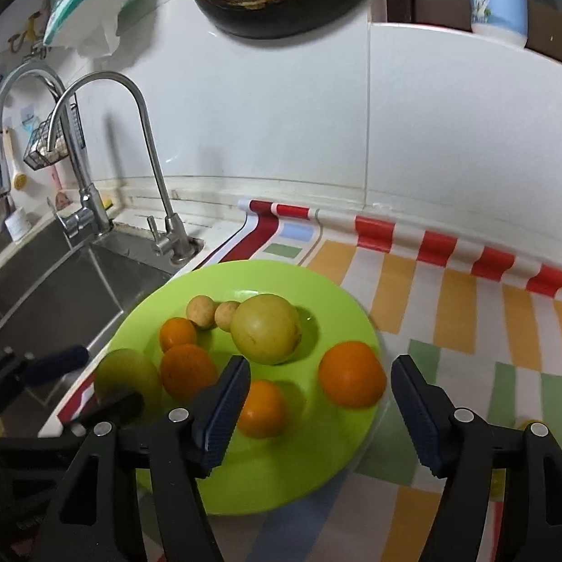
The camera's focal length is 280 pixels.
1. If a robot sorting these two by position mixed up its rule and ordered them right-to-left instead of left-to-right, which comes first, the orange at x=352, y=374 or the green pear at x=124, y=374? Answer in JSON.
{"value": "the orange"}
2. If you cut the photo vertically between the yellow-green pear at x=266, y=329 and the green pear at x=124, y=374, would the green pear at x=124, y=374 be on the right-hand piece? Answer in JSON.
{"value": "no"}
3. To push the orange at x=352, y=374 away from the yellow-green pear at x=266, y=329, should I put my hand on the left or right side of the orange at x=352, y=374, as seen from the camera? Answer in JSON.
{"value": "left"}
4. If the camera swivels sideways, in which direction, left or right, is the striped cloth at x=521, y=349 lost before it is ever centred? Answer in JSON.
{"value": "left"}
